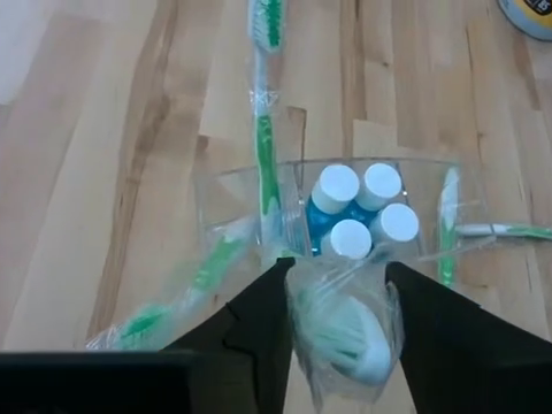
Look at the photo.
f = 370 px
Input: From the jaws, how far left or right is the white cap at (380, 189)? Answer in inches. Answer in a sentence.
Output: Seen from the wrist camera, the white cap at (380, 189) is offset from the fingertips by 1.2in to the right.
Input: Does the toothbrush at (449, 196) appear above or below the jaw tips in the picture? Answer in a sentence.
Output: The toothbrush at (449, 196) appears above the jaw tips in the picture.
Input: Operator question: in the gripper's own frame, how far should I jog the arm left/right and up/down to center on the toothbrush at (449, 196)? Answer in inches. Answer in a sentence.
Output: In the gripper frame, pointing the fingers straight at the toothbrush at (449, 196) calls for a shift of 4.5in to the right and 1.8in down.
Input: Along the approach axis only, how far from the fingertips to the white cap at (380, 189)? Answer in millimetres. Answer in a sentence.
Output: For the fingertips to be even with the white cap at (380, 189), the arm must advance 104mm.
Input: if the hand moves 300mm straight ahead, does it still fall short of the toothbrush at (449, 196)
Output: No.
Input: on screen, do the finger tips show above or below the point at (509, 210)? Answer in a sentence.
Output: In the image, the finger tips are below the point at (509, 210).
